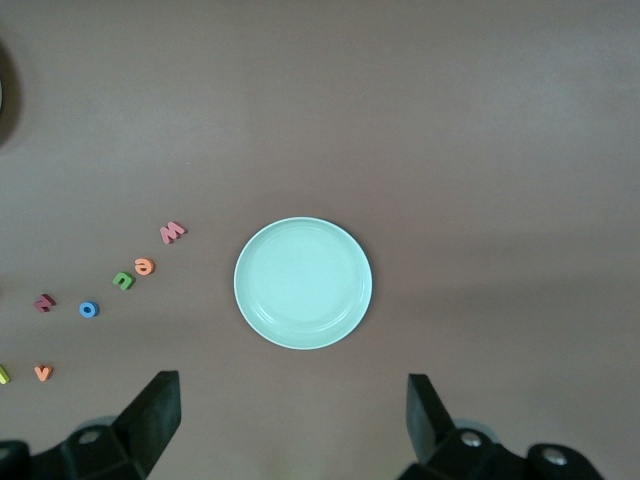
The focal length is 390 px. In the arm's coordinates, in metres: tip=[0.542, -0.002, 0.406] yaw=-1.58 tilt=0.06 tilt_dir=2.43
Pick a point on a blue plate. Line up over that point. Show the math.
Blue plate: at (303, 282)
Spot straight below the gripper: (323, 237)
Gap right in the picture: about -0.030 m
Gap up in the picture: about -0.067 m
Picture right, in the arm's axes = (cos(yaw), sin(yaw)) = (cos(-1.58), sin(-1.58)) = (-0.009, -1.000)
Picture up, in the arm's axes = (-sin(yaw), cos(yaw)) = (1.000, -0.009)
Move = gap right * picture right + gap up * picture up = -0.030 * (-0.009, -1.000) + (-0.067) * (1.000, -0.009) = (-0.067, 0.031) m
New position = tip + move = (0.542, -0.002) + (-0.067, 0.031) = (0.475, 0.029) m
Length of the move = sqrt((-0.067)^2 + 0.031^2) = 0.074 m
Already lined up (within 0.02 m)? 0.074 >= 0.02, so no
